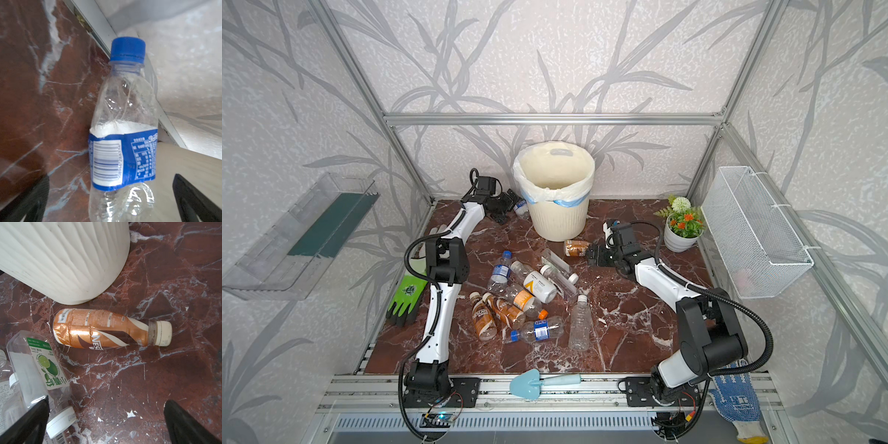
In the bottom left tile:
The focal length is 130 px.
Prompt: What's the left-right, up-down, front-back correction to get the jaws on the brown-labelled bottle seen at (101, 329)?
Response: Left 0.00 m, up 0.02 m and forward 0.09 m

